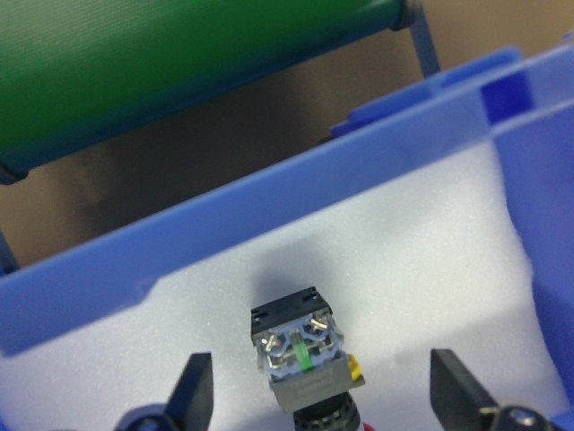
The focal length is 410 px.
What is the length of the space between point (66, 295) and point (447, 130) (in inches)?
3.12

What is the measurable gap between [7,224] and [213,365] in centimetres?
12.3

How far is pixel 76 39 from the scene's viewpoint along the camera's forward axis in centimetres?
13.4

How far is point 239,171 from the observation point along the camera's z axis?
0.697ft

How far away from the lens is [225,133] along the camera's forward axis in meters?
0.209

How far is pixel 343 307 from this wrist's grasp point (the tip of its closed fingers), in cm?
4.7

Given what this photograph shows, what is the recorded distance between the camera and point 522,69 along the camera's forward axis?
0.081 meters

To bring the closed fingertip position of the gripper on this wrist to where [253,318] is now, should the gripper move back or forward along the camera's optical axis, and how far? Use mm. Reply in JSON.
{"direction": "forward", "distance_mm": 23}

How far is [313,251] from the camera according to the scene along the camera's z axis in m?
0.197

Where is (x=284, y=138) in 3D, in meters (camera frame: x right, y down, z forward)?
(-0.004, -0.038, 0.213)

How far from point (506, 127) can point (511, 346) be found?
172 mm

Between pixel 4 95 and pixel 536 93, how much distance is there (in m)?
0.152

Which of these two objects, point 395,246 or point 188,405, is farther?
point 395,246

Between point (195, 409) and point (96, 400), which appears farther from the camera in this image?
point (96, 400)

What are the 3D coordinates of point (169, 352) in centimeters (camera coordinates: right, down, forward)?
(-5.8, 6.6, 19.6)

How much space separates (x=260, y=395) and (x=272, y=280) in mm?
58

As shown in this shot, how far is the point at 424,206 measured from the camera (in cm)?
20.0

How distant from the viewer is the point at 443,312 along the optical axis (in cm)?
20.8

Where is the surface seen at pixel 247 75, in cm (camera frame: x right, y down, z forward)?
(-1.6, -4.8, 14.7)

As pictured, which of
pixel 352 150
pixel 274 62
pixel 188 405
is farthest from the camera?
pixel 274 62

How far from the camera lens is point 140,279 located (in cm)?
7.9

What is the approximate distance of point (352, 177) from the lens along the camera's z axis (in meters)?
0.080

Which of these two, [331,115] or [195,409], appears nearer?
[195,409]

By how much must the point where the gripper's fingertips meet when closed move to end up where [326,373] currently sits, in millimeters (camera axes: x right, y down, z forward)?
(3, 6, 10)

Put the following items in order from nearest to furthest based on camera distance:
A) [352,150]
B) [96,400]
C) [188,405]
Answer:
[352,150] → [188,405] → [96,400]

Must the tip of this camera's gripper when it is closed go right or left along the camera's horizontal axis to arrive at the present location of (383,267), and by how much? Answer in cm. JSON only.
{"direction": "right", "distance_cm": 3.3}

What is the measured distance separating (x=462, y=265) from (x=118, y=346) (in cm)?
16.9
